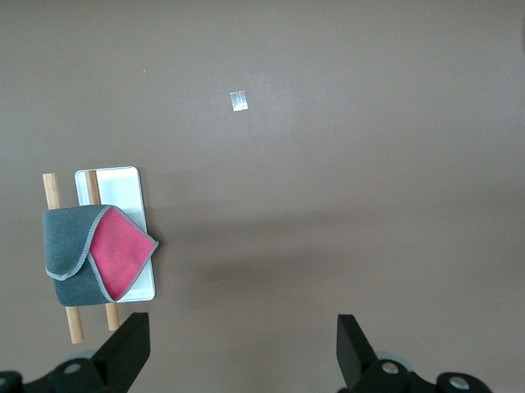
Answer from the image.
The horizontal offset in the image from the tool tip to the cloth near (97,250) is 225mm to the left.
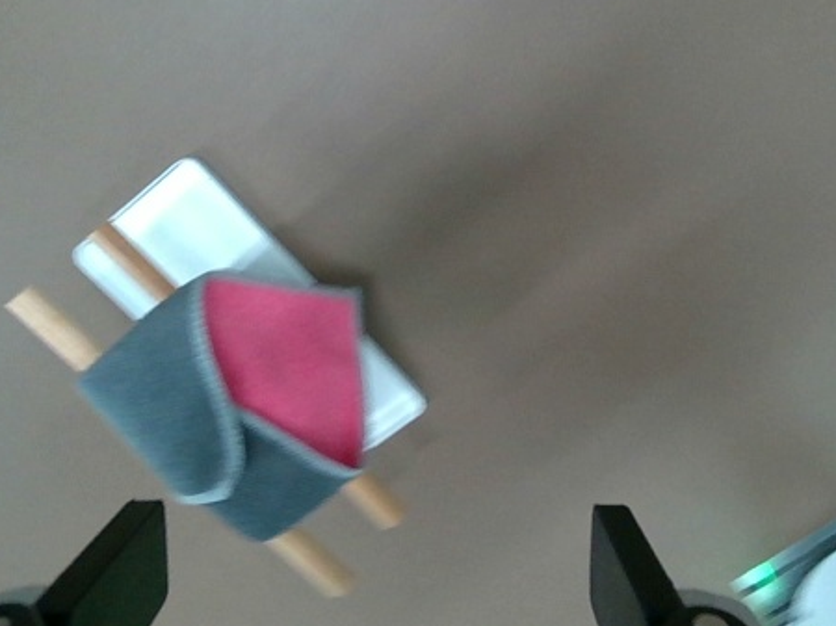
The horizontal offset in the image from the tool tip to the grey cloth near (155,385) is 125mm to the left.
